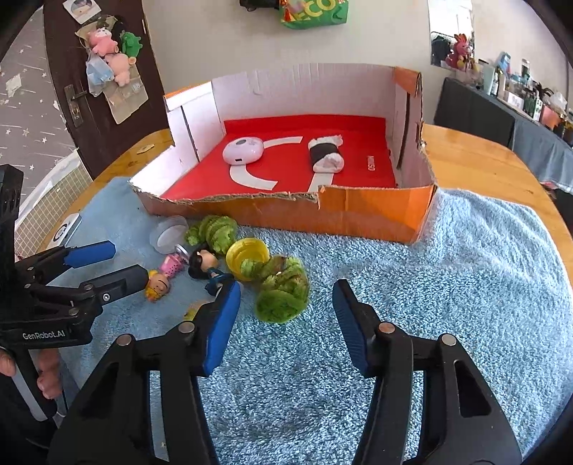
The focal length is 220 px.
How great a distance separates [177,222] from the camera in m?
0.199

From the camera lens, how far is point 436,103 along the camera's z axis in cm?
90.7

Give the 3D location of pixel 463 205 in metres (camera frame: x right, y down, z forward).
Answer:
(0.174, -0.022, 0.163)

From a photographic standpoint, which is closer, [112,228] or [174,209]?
[174,209]

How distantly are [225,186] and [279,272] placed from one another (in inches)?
5.58

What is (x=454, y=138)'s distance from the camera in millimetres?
288

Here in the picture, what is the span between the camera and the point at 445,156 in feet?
0.807

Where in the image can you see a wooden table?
(475, 157)

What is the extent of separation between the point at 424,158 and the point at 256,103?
261 mm

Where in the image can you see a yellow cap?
(247,253)

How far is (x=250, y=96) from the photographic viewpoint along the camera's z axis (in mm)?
294

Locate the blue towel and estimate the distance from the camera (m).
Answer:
[465,268], 0.122 m

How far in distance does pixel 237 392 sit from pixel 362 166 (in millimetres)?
233

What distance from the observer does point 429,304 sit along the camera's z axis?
0.114 meters

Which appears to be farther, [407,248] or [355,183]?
[355,183]

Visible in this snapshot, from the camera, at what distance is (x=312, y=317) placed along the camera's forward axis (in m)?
0.127

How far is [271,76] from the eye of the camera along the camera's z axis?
0.872 feet

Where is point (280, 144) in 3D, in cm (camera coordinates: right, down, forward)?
(-0.7, -11.7, 29.4)

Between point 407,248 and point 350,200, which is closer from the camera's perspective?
point 350,200

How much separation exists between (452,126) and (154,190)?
1.253 metres
